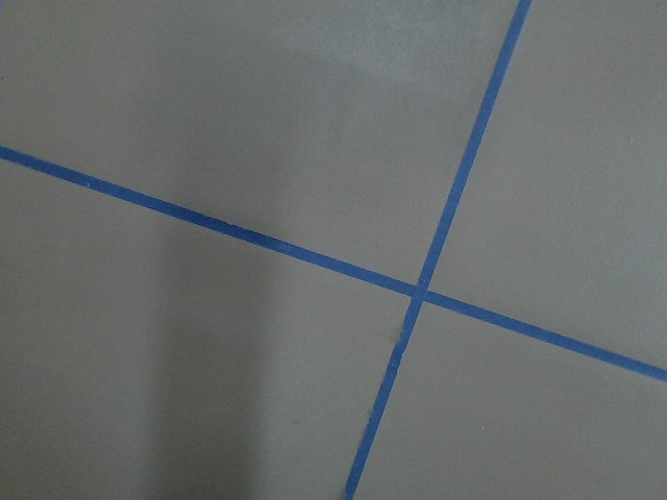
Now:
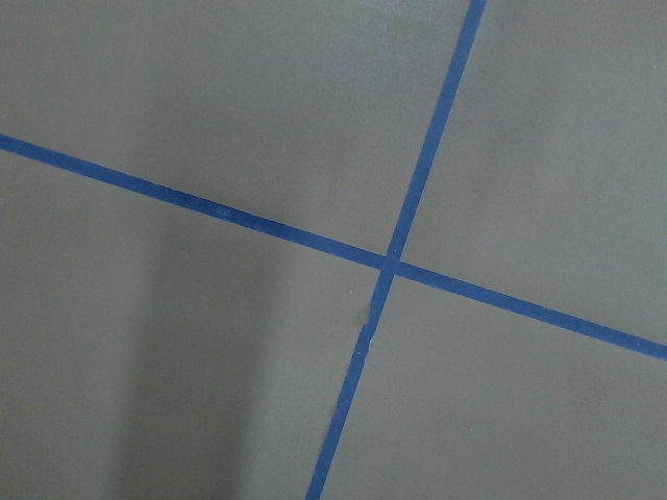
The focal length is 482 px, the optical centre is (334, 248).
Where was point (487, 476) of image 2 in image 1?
[495, 468]
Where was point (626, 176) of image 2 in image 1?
[612, 225]
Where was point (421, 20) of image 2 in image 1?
[450, 95]
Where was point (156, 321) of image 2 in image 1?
[225, 336]
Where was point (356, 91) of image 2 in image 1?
[396, 150]
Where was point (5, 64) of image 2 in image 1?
[105, 119]
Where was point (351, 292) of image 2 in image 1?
[387, 314]
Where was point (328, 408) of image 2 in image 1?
[366, 411]
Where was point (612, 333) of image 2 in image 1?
[598, 352]
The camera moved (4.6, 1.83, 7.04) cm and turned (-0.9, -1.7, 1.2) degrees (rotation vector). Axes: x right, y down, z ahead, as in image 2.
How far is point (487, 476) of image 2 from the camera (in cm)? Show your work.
In image 1: (495, 468)
Lens distortion: small
With the camera's turn undone = (495, 468) rotated by (0.9, 1.7, -1.2) degrees = (514, 458)
Shift in x = 514 - 487 = 27 px
Pixels from centre = 514 - 334 = 180 px
Depth = (focal length * move right - pixels from centre * move ahead) / shift = (482 * 4.6 - 180 * 7.04) / 27 = (2217.2 - 1267.2) / 27 = 950 / 27 = 35.2 cm
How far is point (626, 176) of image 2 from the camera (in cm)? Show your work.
In image 1: (612, 225)
Lens distortion: small
With the camera's turn undone = (612, 225) rotated by (0.9, 1.7, -1.2) degrees = (631, 211)
Shift in y = 211 - 176 = 35 px
Pixels from centre = 211 - 248 = -37 px
Depth = (focal length * move down - pixels from centre * move ahead) / shift = (482 * 1.83 - (-37) * 7.04) / 35 = (882.06 - (-260.48)) / 35 = 1142.54 / 35 = 32.6 cm
